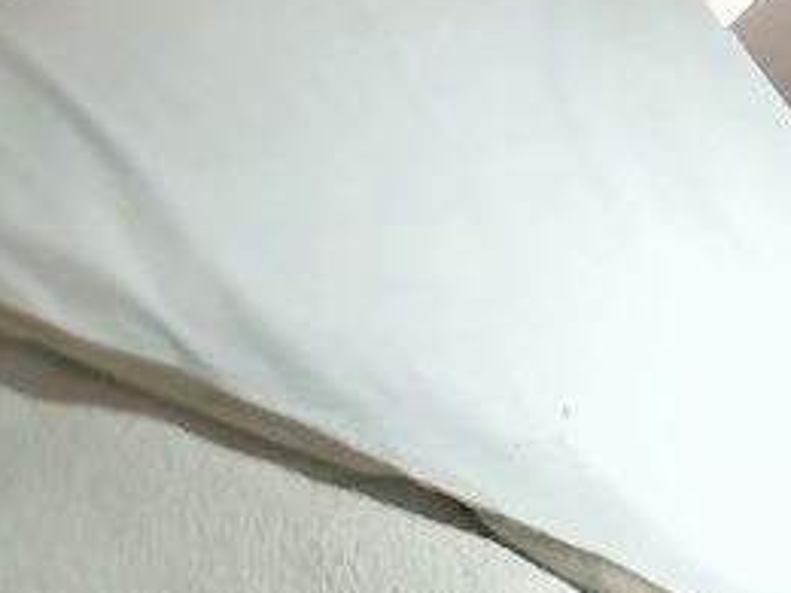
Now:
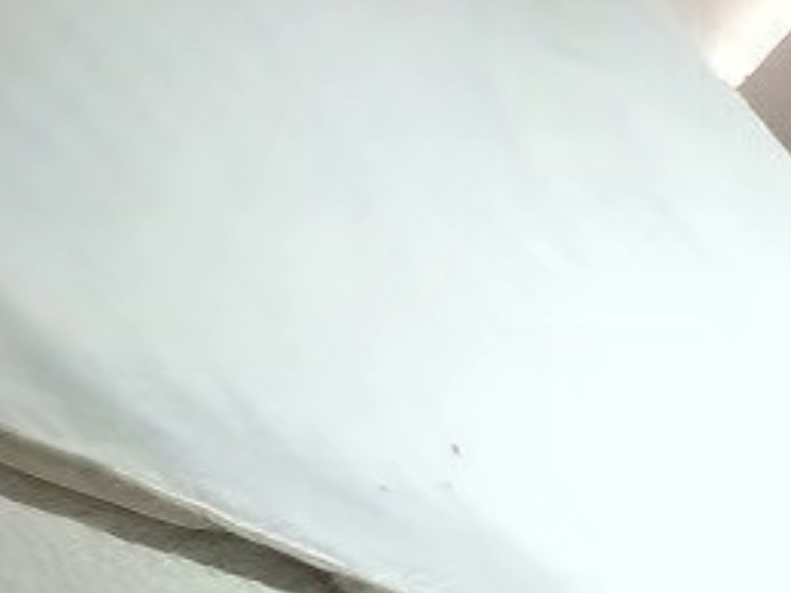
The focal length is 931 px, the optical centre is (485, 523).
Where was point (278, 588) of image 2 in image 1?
[434, 520]
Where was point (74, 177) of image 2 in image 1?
[259, 178]
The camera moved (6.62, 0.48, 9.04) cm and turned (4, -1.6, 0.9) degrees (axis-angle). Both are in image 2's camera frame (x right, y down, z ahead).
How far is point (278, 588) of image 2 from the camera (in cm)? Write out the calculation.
In image 1: (434, 520)
Lens distortion: small
Without the rotation = (434, 520) rotated by (-4, 1.6, -0.9) degrees = (460, 586)
Parallax in x = 460 - 278 = 182 px
Pixels from centre = 460 - 485 = -25 px
Depth = (focal length * move right - pixels from centre * move ahead) / parallax = (931 * 6.62 - (-25) * 9.04) / 182 = (6163.22 - (-226)) / 182 = 6389.22 / 182 = 35.1 cm
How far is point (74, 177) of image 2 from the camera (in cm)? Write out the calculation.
In image 1: (259, 178)
Lens distortion: small
Without the rotation = (259, 178) rotated by (-4, 1.6, -0.9) degrees = (286, 255)
Parallax in x = 286 - 74 = 212 px
Pixels from centre = 286 - 485 = -199 px
Depth = (focal length * move right - pixels from centre * move ahead) / parallax = (931 * 6.62 - (-199) * 9.04) / 212 = (6163.22 - (-1798.96)) / 212 = 7962.18 / 212 = 37.6 cm
